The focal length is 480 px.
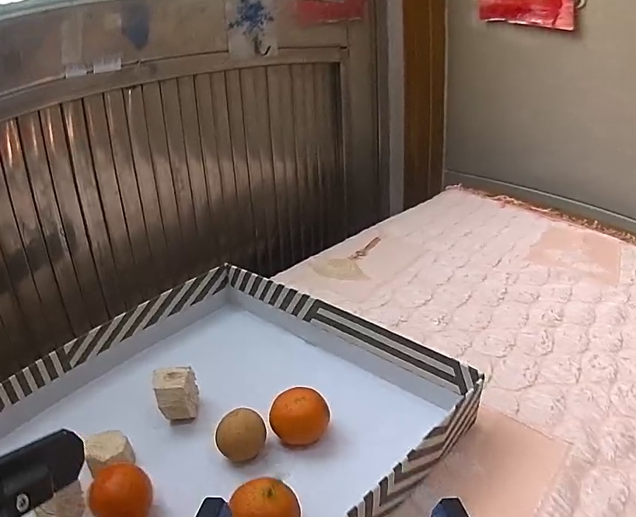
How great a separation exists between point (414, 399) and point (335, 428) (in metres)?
0.054

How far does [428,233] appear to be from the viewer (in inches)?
20.86

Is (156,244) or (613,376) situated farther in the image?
(156,244)

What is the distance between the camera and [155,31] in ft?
1.396

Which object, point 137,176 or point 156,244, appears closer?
point 137,176

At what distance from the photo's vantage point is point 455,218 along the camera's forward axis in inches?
22.80

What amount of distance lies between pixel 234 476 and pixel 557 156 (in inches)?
28.29

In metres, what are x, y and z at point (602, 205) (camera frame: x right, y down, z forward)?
(0.457, -0.114, 0.687)

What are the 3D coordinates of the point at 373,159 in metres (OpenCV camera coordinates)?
(0.089, -0.165, 0.777)

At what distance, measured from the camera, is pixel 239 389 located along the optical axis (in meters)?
0.291

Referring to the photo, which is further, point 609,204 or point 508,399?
point 609,204

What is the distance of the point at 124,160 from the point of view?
0.446 meters

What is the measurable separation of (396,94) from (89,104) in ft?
1.619

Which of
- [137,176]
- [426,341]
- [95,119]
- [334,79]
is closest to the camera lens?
[426,341]

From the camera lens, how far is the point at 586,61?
630 mm

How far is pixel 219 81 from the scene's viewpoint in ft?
1.691

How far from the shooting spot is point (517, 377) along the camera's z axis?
293 millimetres

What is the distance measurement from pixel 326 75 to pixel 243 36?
0.553 ft

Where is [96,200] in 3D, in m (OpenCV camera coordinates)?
(-0.212, -0.067, 0.431)

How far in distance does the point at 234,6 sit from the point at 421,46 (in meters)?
0.366

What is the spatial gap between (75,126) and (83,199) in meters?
0.072

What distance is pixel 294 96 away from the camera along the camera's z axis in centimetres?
61.2

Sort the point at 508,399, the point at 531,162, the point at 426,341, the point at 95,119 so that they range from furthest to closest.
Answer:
the point at 531,162
the point at 95,119
the point at 426,341
the point at 508,399
